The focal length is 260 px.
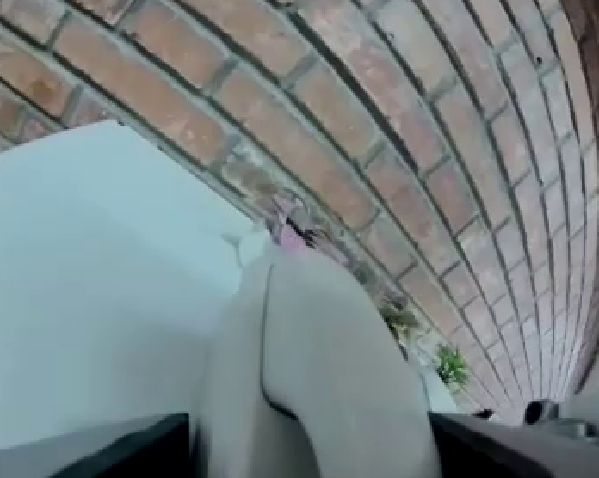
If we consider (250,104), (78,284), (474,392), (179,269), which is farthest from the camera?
(474,392)

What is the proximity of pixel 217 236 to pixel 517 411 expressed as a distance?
1.756 m

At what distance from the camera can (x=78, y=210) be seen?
130 mm

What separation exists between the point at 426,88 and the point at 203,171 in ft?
0.854

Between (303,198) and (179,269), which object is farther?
(303,198)

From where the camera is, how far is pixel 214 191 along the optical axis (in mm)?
293

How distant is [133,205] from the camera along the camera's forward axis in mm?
173

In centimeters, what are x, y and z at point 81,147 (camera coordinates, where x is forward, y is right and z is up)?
(16.8, -16.5, 7.8)

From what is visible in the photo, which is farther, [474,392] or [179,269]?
[474,392]

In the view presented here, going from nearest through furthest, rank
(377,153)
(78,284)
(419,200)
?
(78,284)
(377,153)
(419,200)

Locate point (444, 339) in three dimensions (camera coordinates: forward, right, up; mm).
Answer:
(488, 318, -209)

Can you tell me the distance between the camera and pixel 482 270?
1.320 feet

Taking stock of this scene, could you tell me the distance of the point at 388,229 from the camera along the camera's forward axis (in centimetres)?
34.3

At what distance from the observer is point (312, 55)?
24.1 cm

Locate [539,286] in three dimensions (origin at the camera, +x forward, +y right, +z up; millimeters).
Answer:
(452, 540, -82)

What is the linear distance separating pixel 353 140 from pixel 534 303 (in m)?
0.592

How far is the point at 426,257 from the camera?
0.372 meters

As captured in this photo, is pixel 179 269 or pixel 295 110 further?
pixel 295 110

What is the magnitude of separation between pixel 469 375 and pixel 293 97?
804mm

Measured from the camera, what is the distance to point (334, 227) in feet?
1.089

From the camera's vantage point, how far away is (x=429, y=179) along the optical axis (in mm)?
315

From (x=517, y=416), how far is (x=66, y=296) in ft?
6.544

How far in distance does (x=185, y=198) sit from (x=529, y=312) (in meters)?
0.743
